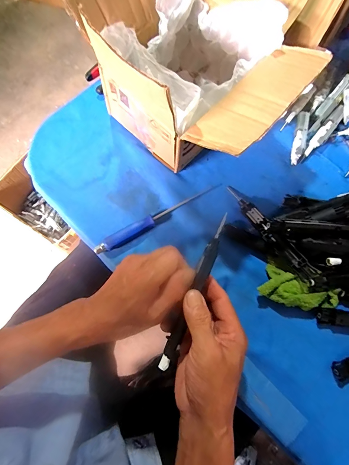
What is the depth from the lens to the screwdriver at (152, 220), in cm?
39.8
